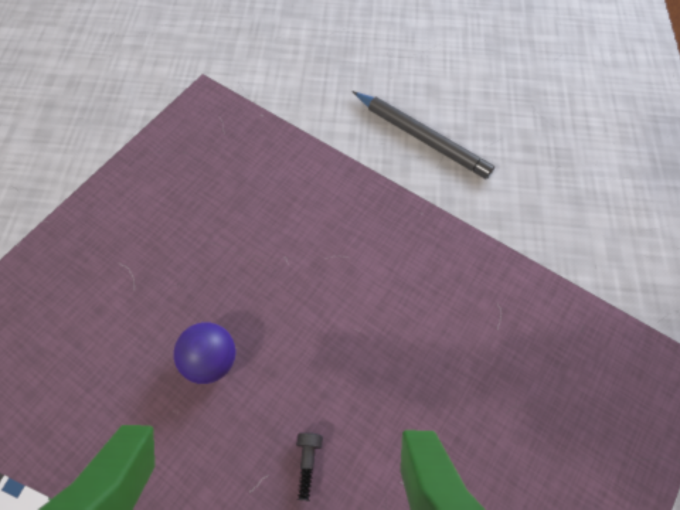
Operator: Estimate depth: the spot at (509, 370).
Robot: Estimated at 0.255 m.
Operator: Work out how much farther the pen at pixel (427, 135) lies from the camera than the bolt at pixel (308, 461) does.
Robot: The gap is 0.082 m.
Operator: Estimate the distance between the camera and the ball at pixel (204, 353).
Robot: That's 0.224 m.
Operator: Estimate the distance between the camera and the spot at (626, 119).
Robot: I'd estimate 0.328 m.
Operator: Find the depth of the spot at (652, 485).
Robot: Somewhere near 0.235 m.
